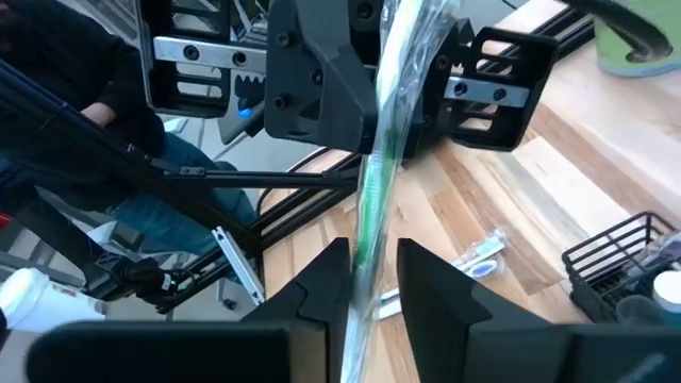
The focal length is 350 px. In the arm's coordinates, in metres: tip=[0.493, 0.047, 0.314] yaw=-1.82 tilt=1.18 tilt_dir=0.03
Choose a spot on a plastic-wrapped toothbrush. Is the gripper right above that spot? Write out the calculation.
Plastic-wrapped toothbrush: at (424, 20)
Spot straight below the gripper: below the image
Error right in the image ~ 0.041 m
Error up in the image ~ 0.031 m
Image right, in the arm's axes = (cos(yaw), sin(yaw)) = (cos(-1.82), sin(-1.82)) = (-0.247, -0.969)
Image up, in the arm's axes = (-sin(yaw), cos(yaw)) = (0.969, -0.247)
Move = error right * image right + error up * image up = 0.041 * (-0.247, -0.969) + 0.031 * (0.969, -0.247) = (0.020, -0.047) m
New position = tip + move = (0.493, 0.047) + (0.020, -0.047) = (0.513, 0.000) m
Distance to move = sqrt(0.020**2 + (-0.047)**2) = 0.051 m
Lined up (within 0.02 m)? 0.051 >= 0.02, so no
